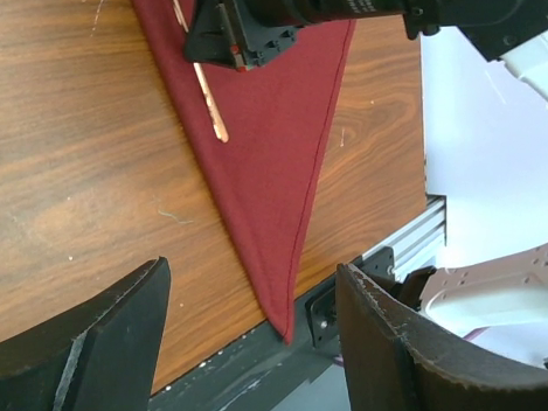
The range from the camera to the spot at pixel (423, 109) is 0.751 m.
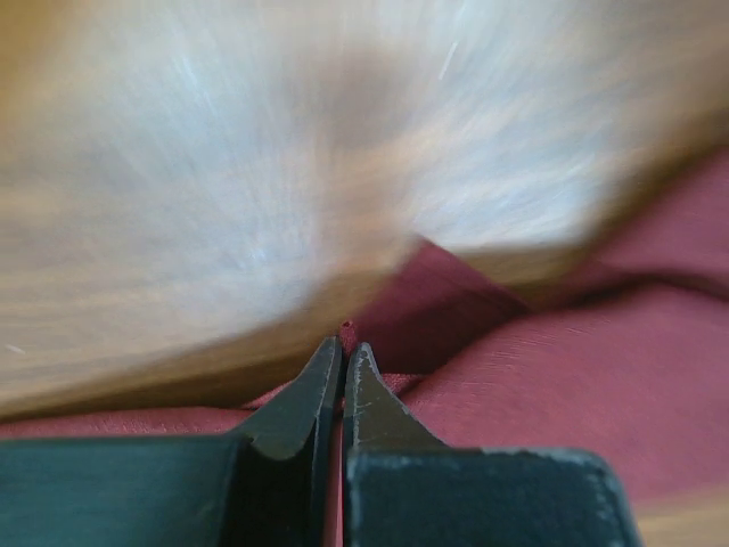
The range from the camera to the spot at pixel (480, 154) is 0.186 m.
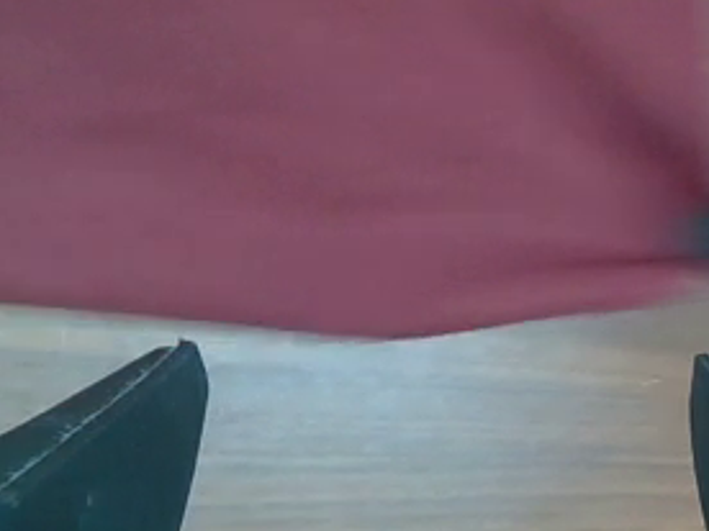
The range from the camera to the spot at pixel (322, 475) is 0.413 m.
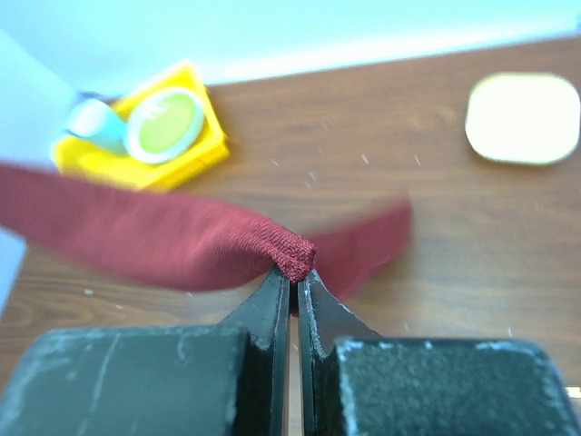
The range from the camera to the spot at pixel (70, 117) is 0.946 m.
